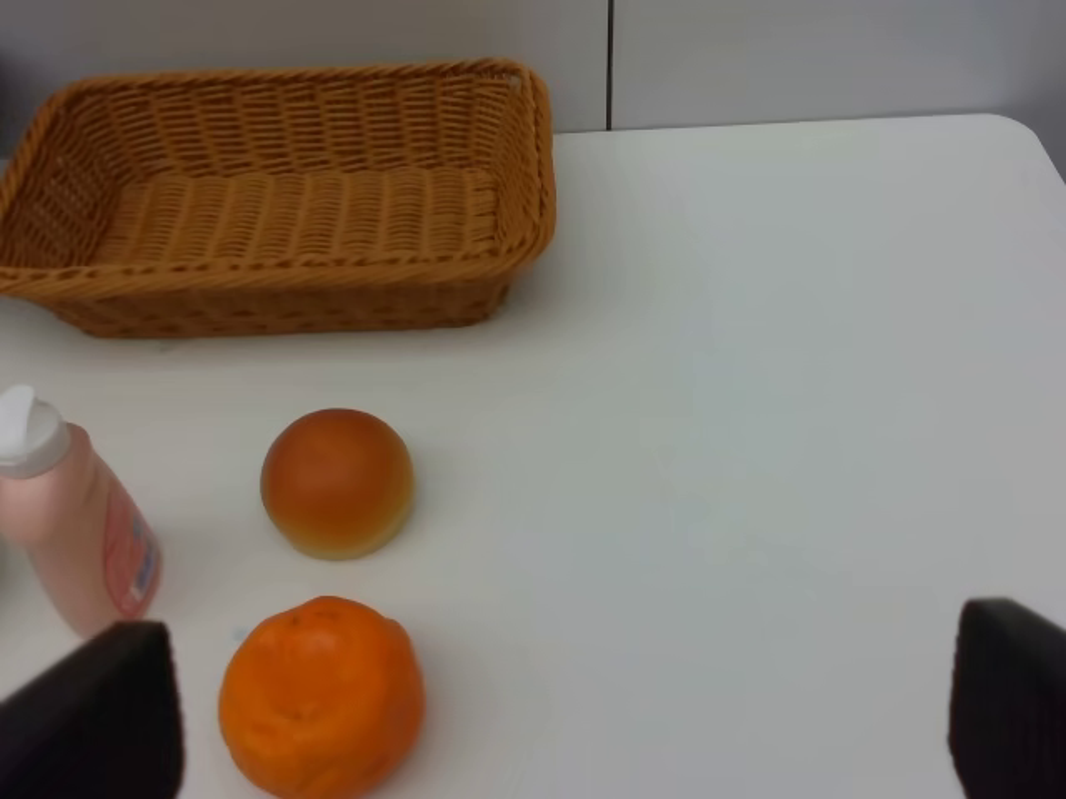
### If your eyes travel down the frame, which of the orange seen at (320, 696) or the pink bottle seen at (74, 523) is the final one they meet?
the orange

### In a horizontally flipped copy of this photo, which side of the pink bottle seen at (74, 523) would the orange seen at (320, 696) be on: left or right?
left

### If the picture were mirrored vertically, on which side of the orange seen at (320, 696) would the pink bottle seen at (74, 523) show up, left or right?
left

